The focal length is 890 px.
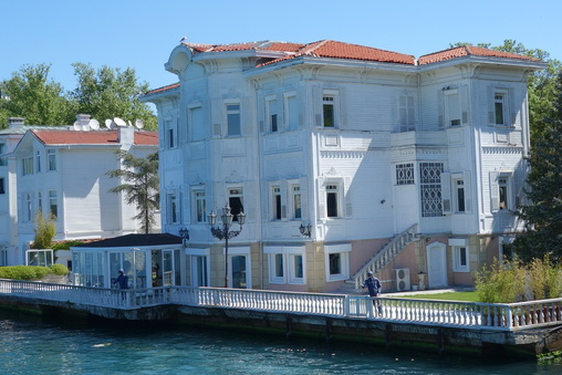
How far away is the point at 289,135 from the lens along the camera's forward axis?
3575cm

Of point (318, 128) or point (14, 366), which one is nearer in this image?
point (14, 366)

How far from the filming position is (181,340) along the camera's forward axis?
31.9 meters

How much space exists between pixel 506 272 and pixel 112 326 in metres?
17.4

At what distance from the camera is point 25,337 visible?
34922mm

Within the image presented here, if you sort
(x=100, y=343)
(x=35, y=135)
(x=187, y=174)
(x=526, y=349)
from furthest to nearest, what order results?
(x=35, y=135)
(x=187, y=174)
(x=100, y=343)
(x=526, y=349)

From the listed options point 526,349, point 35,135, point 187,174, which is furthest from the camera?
point 35,135

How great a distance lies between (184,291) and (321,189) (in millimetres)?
6612

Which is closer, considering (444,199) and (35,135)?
(444,199)

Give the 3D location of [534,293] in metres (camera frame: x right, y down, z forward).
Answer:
(7.44, 3.12, 25.93)

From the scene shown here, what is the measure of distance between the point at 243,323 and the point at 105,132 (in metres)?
29.5

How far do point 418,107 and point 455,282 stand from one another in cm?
750

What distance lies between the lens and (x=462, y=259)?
119 feet

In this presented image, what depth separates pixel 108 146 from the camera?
55608mm

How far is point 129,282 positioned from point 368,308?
14.3 metres

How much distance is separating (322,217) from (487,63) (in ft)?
30.0

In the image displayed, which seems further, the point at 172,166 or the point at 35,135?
the point at 35,135

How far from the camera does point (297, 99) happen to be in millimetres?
35451

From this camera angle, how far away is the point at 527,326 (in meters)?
24.1

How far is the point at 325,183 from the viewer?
35272mm

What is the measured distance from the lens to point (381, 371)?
2448 centimetres

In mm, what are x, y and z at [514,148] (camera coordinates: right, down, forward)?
(9735, -1608, 36753)

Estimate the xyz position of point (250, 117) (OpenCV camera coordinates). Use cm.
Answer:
(-126, -290, 3729)
